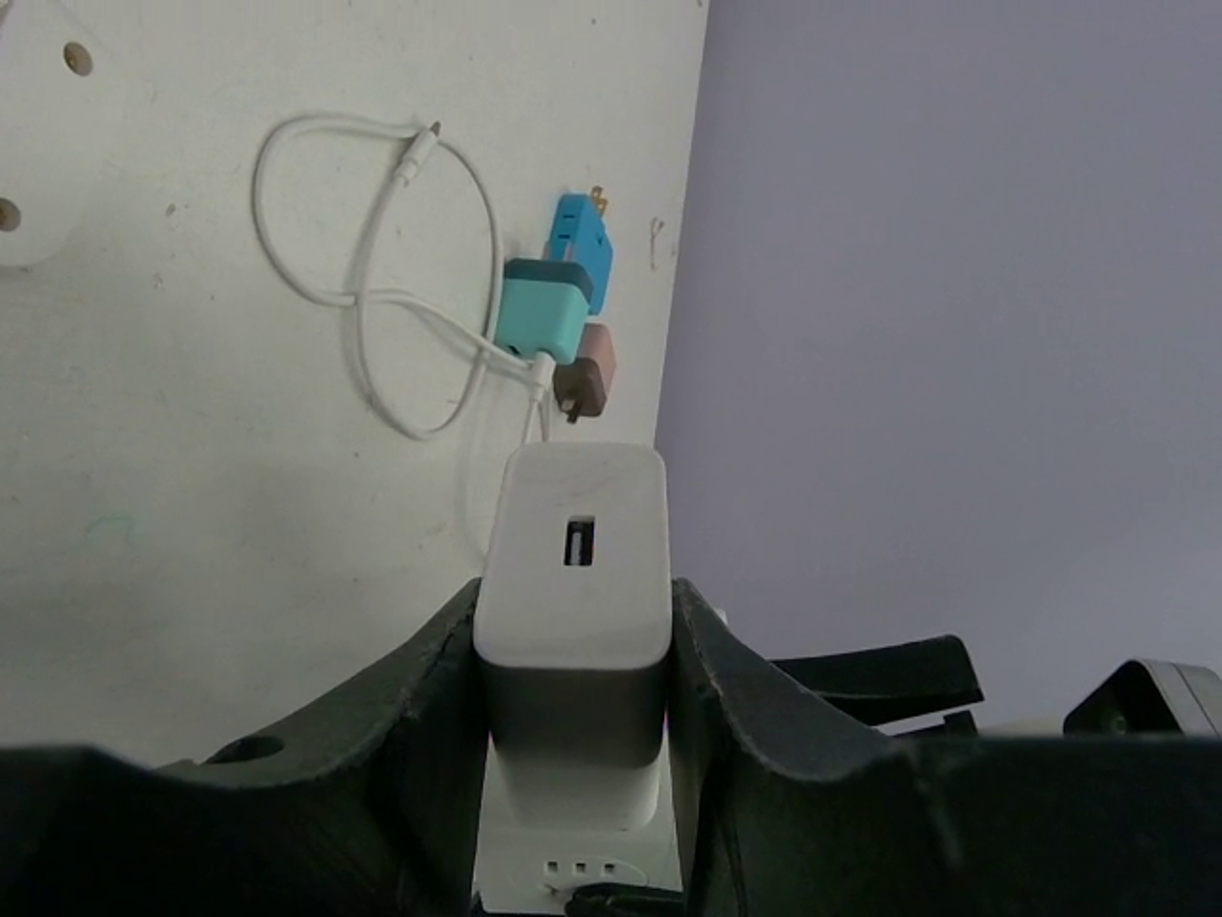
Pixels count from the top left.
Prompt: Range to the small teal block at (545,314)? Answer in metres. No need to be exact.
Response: 0.35 metres

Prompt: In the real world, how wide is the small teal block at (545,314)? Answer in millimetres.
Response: 40 millimetres

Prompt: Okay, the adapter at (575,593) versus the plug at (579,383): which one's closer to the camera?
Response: The adapter

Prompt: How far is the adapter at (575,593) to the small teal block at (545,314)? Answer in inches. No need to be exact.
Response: 10 inches

